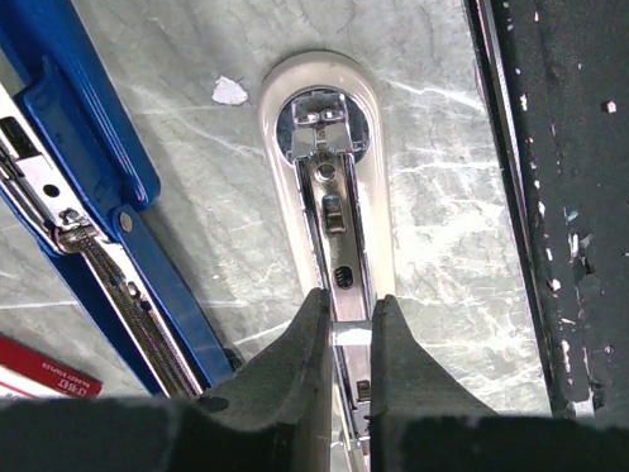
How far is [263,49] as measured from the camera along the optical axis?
0.157m

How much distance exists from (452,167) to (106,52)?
0.108 m

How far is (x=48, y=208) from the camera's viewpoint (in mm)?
156

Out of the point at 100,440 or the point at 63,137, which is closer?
the point at 100,440

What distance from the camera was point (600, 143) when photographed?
6.83 inches

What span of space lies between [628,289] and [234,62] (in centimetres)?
17.4

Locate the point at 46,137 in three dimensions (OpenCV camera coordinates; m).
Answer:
(-0.065, -0.024, 0.142)

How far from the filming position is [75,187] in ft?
0.490

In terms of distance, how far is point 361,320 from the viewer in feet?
0.549

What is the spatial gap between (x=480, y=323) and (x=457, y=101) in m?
0.098

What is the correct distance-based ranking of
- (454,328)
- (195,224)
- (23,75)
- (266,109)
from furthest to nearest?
(454,328) > (195,224) > (266,109) > (23,75)

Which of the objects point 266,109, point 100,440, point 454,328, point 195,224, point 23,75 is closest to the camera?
point 100,440

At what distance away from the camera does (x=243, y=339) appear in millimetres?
220

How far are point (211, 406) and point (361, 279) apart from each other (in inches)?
3.27

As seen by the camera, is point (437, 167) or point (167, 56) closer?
point (167, 56)

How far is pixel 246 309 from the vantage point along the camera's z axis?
21.1 centimetres

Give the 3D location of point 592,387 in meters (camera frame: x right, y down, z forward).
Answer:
(0.132, 0.072, 0.244)

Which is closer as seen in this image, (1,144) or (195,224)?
(1,144)

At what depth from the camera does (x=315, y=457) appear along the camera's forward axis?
96 mm

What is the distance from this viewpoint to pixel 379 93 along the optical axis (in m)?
0.165

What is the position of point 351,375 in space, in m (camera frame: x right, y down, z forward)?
(0.014, 0.050, 0.195)

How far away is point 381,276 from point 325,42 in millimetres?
82

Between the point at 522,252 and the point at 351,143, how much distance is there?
88mm
